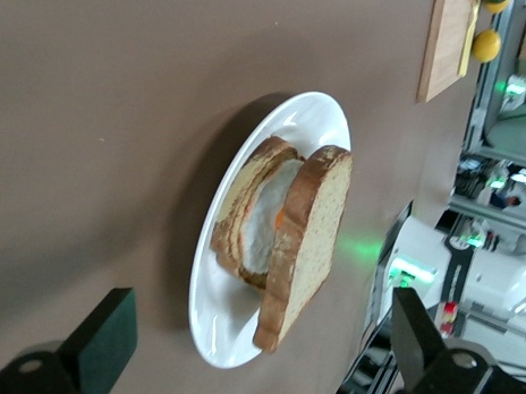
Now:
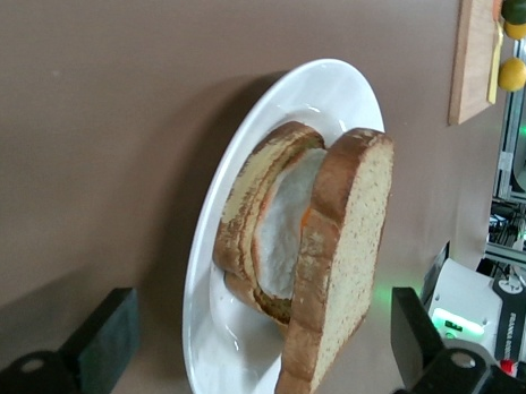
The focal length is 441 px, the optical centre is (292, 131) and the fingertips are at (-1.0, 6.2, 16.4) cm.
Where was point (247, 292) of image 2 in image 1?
[233, 269]
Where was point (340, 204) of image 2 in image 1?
[304, 215]
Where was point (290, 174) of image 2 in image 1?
[269, 184]
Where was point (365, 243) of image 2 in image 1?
[325, 233]
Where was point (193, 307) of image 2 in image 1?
[196, 286]
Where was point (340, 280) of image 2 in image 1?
[303, 264]
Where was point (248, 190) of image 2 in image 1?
[236, 198]
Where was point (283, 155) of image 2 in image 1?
[264, 169]
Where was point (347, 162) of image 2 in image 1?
[311, 184]
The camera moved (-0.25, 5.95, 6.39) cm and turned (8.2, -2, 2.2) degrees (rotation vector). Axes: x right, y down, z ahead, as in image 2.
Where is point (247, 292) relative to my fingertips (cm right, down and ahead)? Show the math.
Match in image 1: (233, 269)
Lens distortion: small
Corrected for the turn = (233, 269) rotated by (-8.2, 2, -2.2) degrees = (253, 343)
Parallax in y = 343 - 292 = 51 px
Pixels from centre = 343 - 131 = 212 px
Depth = (focal length · move down - pixels from centre · move ahead) / parallax = (441 · 5.95 - 212 · 6.39) / 51 = (2623.95 - 1354.68) / 51 = 1269.27 / 51 = 24.9 cm
Right of the camera = (x - centre x) · depth / focal length = (247 - 292) · 24.9 / 441 = -2.5 cm
Down from the camera = (y - centre y) · depth / focal length = (292 - 131) · 24.9 / 441 = 9.1 cm
From the fingertips = (right, down, depth) - fingertips = (-2.5, 9.1, 24.9) - (-1.0, 6.2, 16.4) = (-1.5, 2.9, 8.5) cm
Is that point where the fingertips would close? no
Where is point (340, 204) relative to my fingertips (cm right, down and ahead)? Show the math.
Match in image 1: (304, 215)
Lens distortion: small
Corrected for the turn = (304, 215) rotated by (-8.2, 2, -2.2) degrees = (325, 282)
Parallax in y = 282 - 204 = 78 px
Pixels from centre = 282 - 131 = 151 px
Depth = (focal length · move down - pixels from centre · move ahead) / parallax = (441 · 5.95 - 151 · 6.39) / 78 = (2623.95 - 964.89) / 78 = 1659.06 / 78 = 21.3 cm
Right of the camera = (x - centre x) · depth / focal length = (340 - 292) · 21.3 / 441 = 2.3 cm
Down from the camera = (y - centre y) · depth / focal length = (204 - 131) · 21.3 / 441 = 3.5 cm
From the fingertips = (right, down, depth) - fingertips = (2.3, 3.5, 21.3) - (-1.0, 6.2, 16.4) = (3.3, -2.7, 4.9) cm
Is that point where the fingertips would close? no
